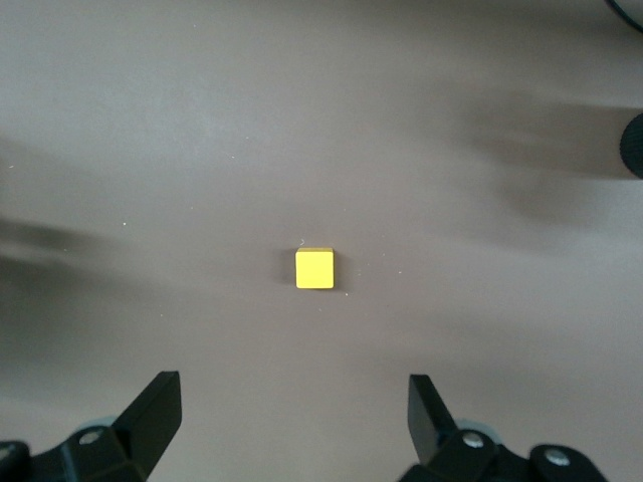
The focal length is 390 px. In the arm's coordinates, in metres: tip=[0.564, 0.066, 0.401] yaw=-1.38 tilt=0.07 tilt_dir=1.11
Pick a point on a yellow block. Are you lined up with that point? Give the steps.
Yellow block: pixel (313, 261)
Going straight down, the gripper lands at: (328, 267)
Offset right in the image ≈ -0.019 m
Offset up in the image ≈ 0.009 m
Image right, in the arm's axes = (cos(yaw), sin(yaw)) = (cos(-1.38), sin(-1.38)) = (0.190, -0.982)
Image up, in the arm's axes = (-sin(yaw), cos(yaw)) = (0.982, 0.190)
Move = offset right * image right + offset up * image up = -0.019 * (0.190, -0.982) + 0.009 * (0.982, 0.190) = (0.005, 0.020) m
New position = tip + move = (0.564, 0.066) + (0.005, 0.020) = (0.569, 0.086) m
Distance to move = sqrt(0.005^2 + 0.020^2) = 0.021 m
Lined up (within 0.02 m)? 0.021 >= 0.02, so no
